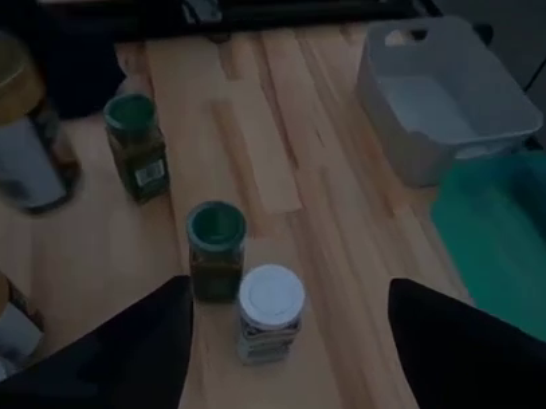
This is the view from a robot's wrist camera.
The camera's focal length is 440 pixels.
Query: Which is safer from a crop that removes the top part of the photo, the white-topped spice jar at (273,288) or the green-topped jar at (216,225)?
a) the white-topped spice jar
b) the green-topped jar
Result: a) the white-topped spice jar
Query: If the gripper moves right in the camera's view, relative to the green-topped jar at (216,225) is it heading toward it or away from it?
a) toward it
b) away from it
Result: b) away from it
